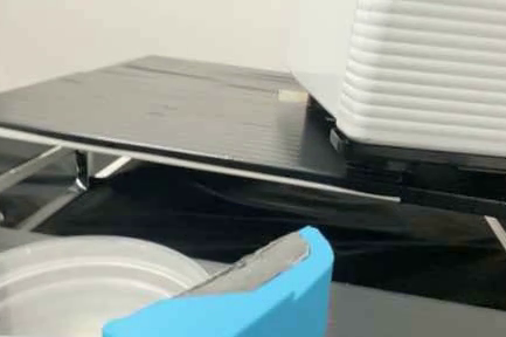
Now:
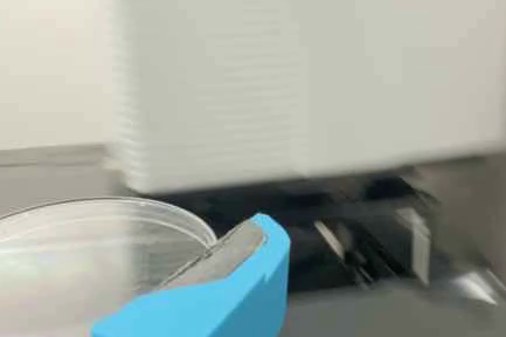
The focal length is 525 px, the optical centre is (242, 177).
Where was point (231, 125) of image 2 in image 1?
[488, 84]
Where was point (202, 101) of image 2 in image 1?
[462, 47]
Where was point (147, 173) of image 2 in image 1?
[372, 119]
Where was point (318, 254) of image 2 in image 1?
[484, 244]
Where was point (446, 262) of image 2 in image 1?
out of view
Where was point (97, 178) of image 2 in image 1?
[273, 107]
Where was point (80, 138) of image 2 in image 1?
[245, 61]
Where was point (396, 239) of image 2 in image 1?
out of view
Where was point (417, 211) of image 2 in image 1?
out of view
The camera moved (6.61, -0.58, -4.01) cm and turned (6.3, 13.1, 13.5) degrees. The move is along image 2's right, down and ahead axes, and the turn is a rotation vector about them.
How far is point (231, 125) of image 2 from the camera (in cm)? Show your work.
Match in image 1: (488, 84)
Lens distortion: small
Without the rotation = (488, 84) rotated by (-6.3, -13.1, -13.5) degrees = (333, 110)
Disparity in x = 333 − 231 = 102 px
Pixels from centre = 333 − 242 = 91 px
Depth = (focal length × move right − pixels from centre × move ahead) / disparity = (525 × 6.61 − 91 × (-4.01)) / 102 = (3470.25 − (-364.91)) / 102 = 3835.16 / 102 = 37.6 cm
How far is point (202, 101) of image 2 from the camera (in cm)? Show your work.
Match in image 1: (462, 47)
Lens distortion: small
Without the rotation = (462, 47) rotated by (-6.3, -13.1, -13.5) degrees = (302, 82)
Disparity in x = 302 − 202 = 100 px
Pixels from centre = 302 − 242 = 60 px
Depth = (focal length × move right − pixels from centre × move ahead) / disparity = (525 × 6.61 − 60 × (-4.01)) / 100 = (3470.25 − (-240.6)) / 100 = 3710.85 / 100 = 37.1 cm
